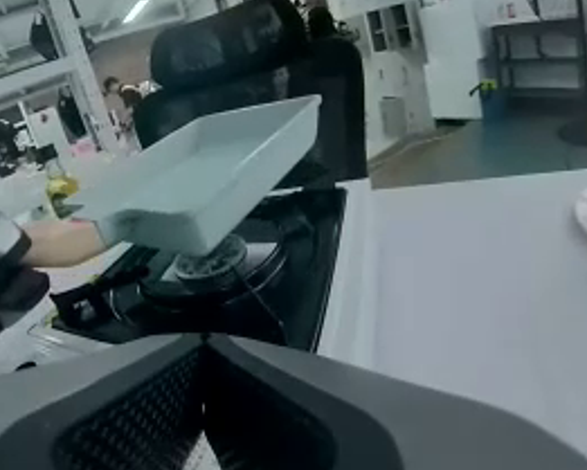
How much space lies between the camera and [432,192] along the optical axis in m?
0.47

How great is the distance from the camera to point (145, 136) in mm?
716

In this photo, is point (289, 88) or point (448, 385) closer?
point (448, 385)

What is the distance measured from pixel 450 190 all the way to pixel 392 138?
310.6cm

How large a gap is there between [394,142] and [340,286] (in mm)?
3133

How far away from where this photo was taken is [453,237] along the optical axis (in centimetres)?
37.8

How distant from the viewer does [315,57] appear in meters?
0.64

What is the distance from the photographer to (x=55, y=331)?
22.6cm

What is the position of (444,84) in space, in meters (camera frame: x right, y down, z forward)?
(1.381, -1.265, 2.808)

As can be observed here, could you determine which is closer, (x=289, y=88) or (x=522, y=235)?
(x=522, y=235)

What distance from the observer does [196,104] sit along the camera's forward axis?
0.69 metres

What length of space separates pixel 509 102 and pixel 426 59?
822mm

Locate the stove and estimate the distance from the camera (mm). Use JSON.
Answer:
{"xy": [262, 264], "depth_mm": 251}

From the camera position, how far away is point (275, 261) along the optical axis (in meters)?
0.26

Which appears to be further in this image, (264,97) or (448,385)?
(264,97)

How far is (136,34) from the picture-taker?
355.6 cm

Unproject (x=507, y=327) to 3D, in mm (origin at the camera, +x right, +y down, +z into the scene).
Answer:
(169, 75, 262)

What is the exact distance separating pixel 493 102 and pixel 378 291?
2884 mm

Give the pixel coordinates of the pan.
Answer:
[194, 172]
